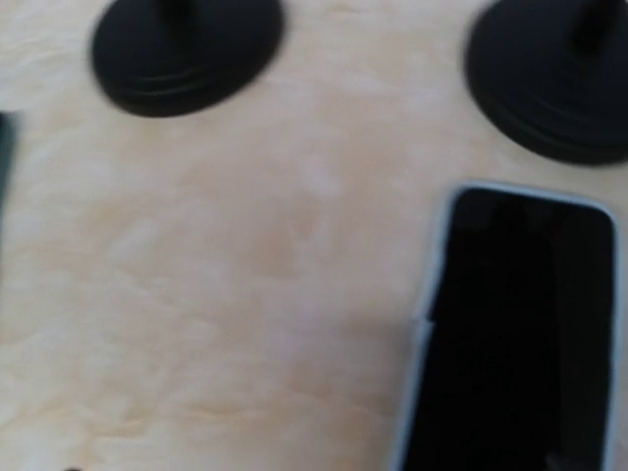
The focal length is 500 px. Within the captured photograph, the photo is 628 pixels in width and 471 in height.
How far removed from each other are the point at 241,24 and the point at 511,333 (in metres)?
0.193

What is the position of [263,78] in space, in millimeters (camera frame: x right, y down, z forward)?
(-23, -80, 247)

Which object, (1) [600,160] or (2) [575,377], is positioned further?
(1) [600,160]

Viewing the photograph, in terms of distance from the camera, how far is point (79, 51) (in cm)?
27.4

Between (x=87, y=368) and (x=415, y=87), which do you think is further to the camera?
(x=415, y=87)

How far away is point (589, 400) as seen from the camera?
0.526ft

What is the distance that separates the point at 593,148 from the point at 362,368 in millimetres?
138

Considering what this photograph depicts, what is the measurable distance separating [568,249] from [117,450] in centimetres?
19.4

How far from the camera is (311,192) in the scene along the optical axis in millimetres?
217

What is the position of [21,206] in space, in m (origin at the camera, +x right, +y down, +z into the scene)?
(-0.146, -0.015, 0.233)

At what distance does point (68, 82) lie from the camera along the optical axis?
26.5 centimetres

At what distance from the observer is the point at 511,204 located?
193 mm

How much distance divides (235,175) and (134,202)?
0.049 m

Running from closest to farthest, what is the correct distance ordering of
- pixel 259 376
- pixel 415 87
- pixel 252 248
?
pixel 259 376
pixel 252 248
pixel 415 87

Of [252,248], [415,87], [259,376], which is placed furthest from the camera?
[415,87]

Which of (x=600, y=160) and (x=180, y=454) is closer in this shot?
(x=180, y=454)

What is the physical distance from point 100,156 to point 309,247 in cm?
11.9

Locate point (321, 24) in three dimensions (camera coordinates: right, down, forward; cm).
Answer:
(0.7, -11.5, 25.9)

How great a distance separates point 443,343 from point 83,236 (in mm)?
164

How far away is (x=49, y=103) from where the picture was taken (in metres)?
0.260

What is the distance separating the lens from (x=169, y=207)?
8.74 inches

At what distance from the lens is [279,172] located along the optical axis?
0.223 meters

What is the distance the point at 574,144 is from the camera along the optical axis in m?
0.202
